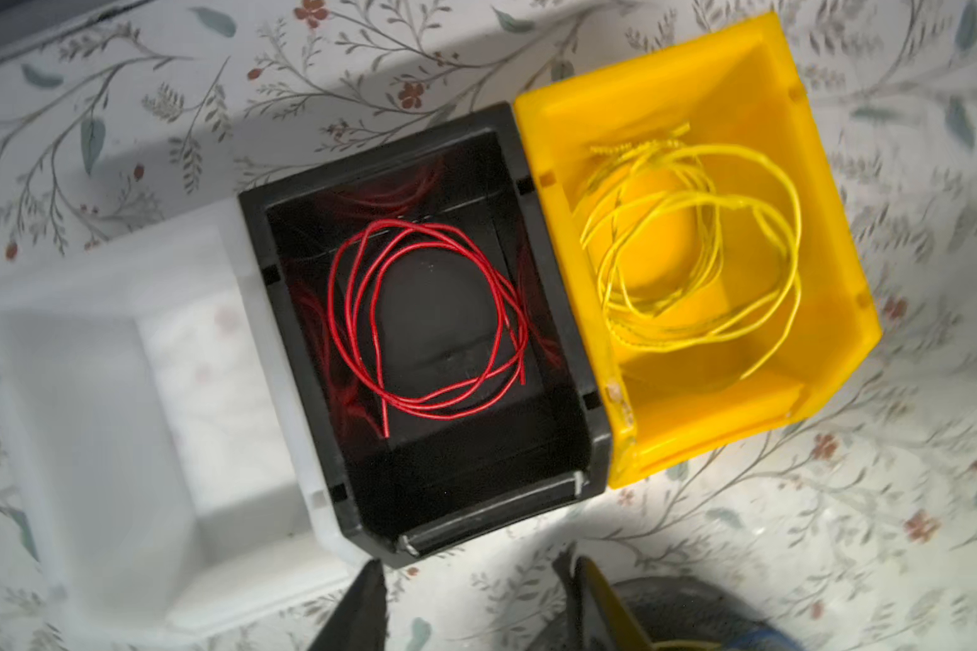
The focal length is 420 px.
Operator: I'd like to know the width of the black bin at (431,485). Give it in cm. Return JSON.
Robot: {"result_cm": 11.8}
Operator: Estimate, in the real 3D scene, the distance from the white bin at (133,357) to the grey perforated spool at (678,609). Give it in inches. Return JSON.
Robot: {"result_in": 13.5}
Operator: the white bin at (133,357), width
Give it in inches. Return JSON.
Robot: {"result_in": 4.7}
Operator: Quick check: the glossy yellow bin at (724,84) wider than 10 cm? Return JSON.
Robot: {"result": true}
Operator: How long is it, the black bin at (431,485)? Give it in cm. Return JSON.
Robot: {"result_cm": 18.1}
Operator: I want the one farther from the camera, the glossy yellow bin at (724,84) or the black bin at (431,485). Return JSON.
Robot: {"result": "black bin"}
